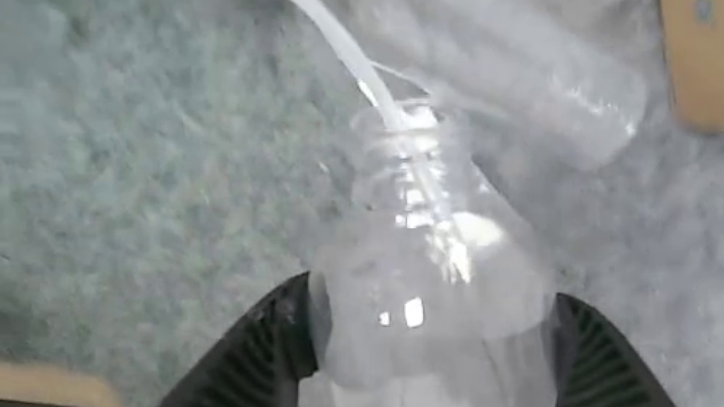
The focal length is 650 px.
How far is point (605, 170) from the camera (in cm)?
23.4
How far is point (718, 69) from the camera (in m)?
0.21
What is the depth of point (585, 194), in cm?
23.4
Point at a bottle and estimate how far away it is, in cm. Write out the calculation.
Location: (432, 314)
Edge pixels: (311, 324), (551, 324)
Span in the image = 551 − 311 = 240 px
Real span ≈ 4.5 cm
Depth = focal length × real span ÷ span in the image = 650 × 4.5 ÷ 240 = 12.2 cm
